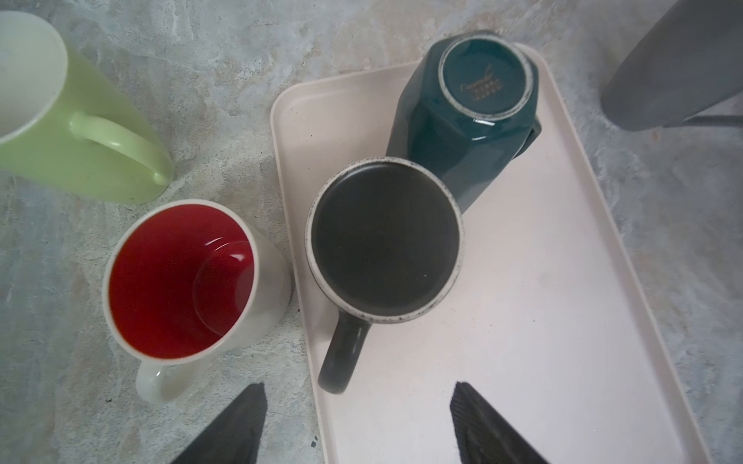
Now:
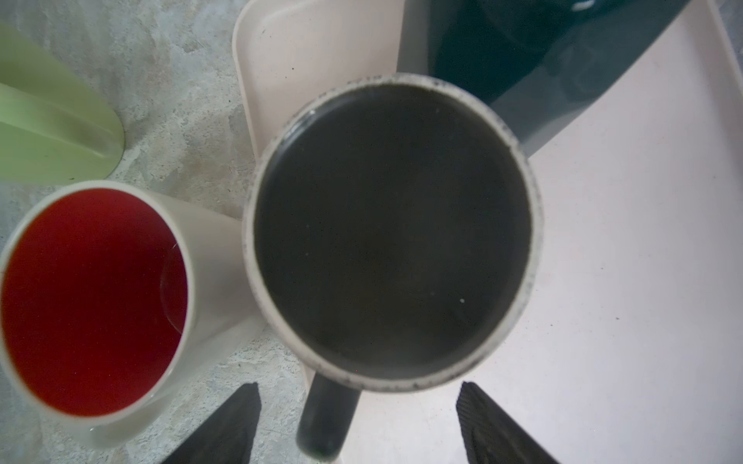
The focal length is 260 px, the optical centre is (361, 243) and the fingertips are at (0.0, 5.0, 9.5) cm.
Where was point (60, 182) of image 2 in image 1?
[120, 200]
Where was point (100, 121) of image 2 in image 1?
[162, 159]
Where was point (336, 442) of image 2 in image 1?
[345, 376]
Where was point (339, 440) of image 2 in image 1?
[347, 376]
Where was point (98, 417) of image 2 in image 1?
[165, 360]
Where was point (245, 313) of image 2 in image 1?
[273, 303]
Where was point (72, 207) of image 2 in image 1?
[174, 215]
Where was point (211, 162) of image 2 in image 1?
[243, 194]
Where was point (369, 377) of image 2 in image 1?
[375, 315]
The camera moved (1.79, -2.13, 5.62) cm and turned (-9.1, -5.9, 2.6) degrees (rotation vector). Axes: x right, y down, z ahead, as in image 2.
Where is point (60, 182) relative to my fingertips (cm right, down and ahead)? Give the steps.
Match in image 1: (120, 200)
Lens distortion: small
Without the rotation = (120, 200) rotated by (9.1, 5.9, -2.6) degrees = (156, 172)
Shift in x = 156 − 60 = 96 px
Pixels from centre = 156 − 361 = -205 px
Depth = (focal length × move right − pixels from centre × move ahead) ÷ shift = (260 × 1.79 − (-205) × 5.62) ÷ 96 = (465.4 − (-1152.1)) ÷ 96 = 1617.5 ÷ 96 = 16.8 cm
Right of the camera ≈ -19.5 cm
Down from the camera ≈ -3.8 cm
Offset = (right, down, depth) − fingertips = (-19.5, -3.8, 16.8) − (0.0, 5.0, 9.5) = (-19.5, -8.8, 7.3) cm
Would the fingertips close on that exact spot? no
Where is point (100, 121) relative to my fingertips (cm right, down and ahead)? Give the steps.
Match in image 1: (162, 159)
Lens distortion: small
Without the rotation = (162, 159) rotated by (9.1, 5.9, -2.6) degrees = (187, 127)
Shift in x = 187 − 100 = 87 px
Pixels from centre = 187 − 361 = -174 px
Depth = (focal length × move right − pixels from centre × move ahead) ÷ shift = (260 × 1.79 − (-174) × 5.62) ÷ 87 = (465.4 − (-977.88)) ÷ 87 = 1443.28 ÷ 87 = 16.6 cm
Right of the camera ≈ -16.7 cm
Down from the camera ≈ -7.3 cm
Offset = (right, down, depth) − fingertips = (-16.7, -7.3, 16.6) − (0.0, 5.0, 9.5) = (-16.7, -12.3, 7.1) cm
Would the fingertips close on that exact spot? no
